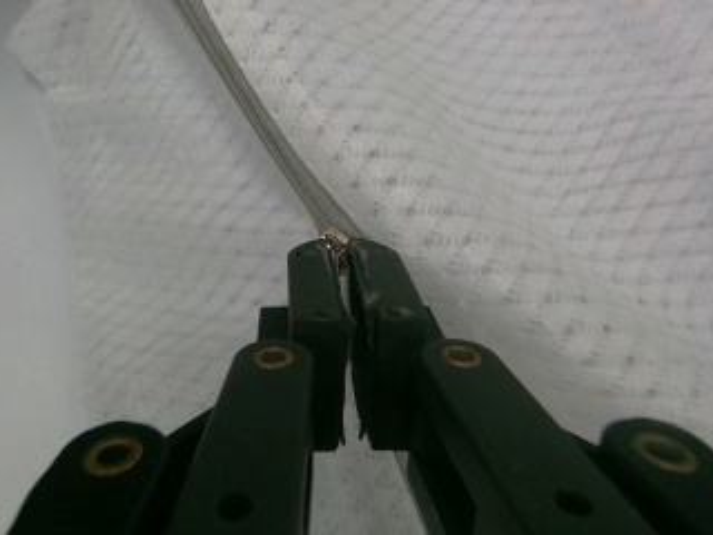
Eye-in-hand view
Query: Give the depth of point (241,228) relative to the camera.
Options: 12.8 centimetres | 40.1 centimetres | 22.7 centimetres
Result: 12.8 centimetres
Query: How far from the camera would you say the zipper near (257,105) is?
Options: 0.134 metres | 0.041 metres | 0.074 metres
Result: 0.134 metres
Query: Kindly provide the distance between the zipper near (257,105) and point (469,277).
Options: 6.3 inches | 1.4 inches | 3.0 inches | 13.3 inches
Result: 3.0 inches
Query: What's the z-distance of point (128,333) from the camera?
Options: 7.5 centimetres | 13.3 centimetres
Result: 13.3 centimetres
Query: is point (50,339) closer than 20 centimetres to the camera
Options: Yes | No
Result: Yes
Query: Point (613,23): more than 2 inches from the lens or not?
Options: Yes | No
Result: Yes
